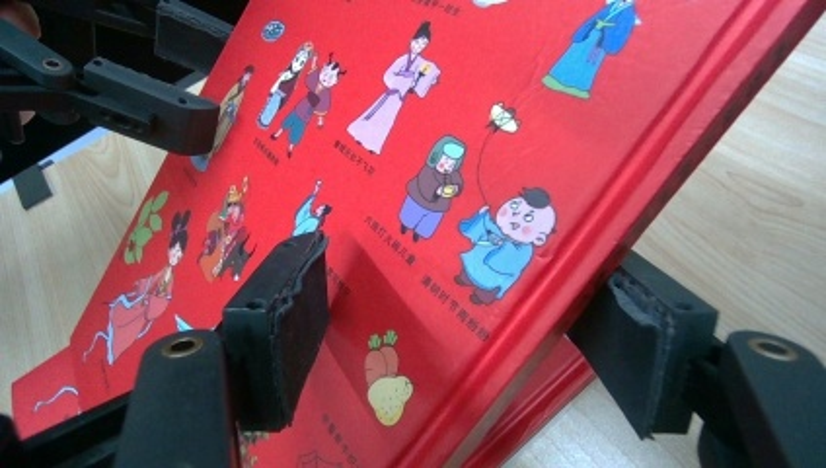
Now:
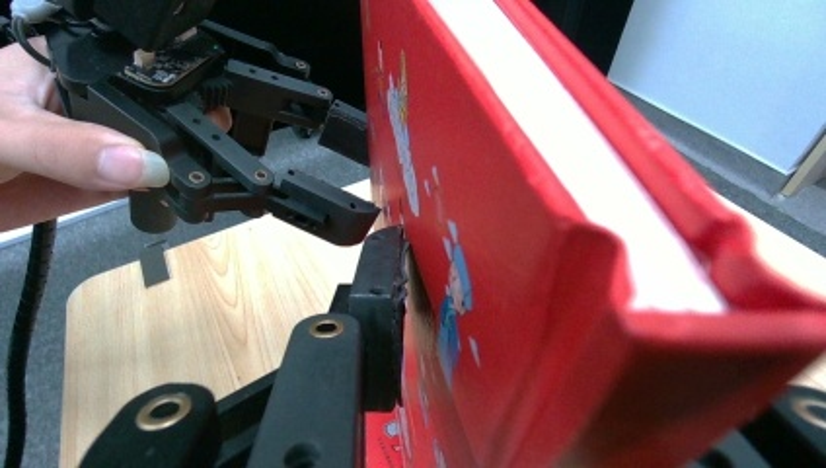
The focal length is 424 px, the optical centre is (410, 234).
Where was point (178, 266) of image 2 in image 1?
[61, 180]
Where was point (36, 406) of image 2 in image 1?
hidden
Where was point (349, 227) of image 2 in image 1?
moved
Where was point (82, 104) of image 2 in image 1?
out of view
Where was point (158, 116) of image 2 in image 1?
out of view
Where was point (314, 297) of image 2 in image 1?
hidden
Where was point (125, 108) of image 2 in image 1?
out of view
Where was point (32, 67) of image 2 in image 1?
out of view
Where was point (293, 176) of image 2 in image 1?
moved
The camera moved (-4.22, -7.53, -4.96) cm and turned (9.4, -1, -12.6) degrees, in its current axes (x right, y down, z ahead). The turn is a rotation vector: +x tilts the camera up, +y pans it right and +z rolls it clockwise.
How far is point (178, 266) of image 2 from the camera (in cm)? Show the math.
Match in image 1: (61, 180)
Lens distortion: small
With the camera's turn undone = (61, 180) rotated by (-9.4, 1, 12.6) degrees = (92, 178)
Disparity in y = 178 - 266 = -88 px
Pixels from centre = 178 - 234 = -56 px
Depth = (focal length * move down - pixels from centre * move ahead) / disparity = (424 * (-7.53) - (-56) * (-4.96)) / (-88) = (-3192.72 - 277.76) / (-88) = -3470.48 / (-88) = 39.4 cm
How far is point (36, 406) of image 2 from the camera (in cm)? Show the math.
Match in image 1: hidden, so can't triangulate
Estimated depth ≈ 96.1 cm
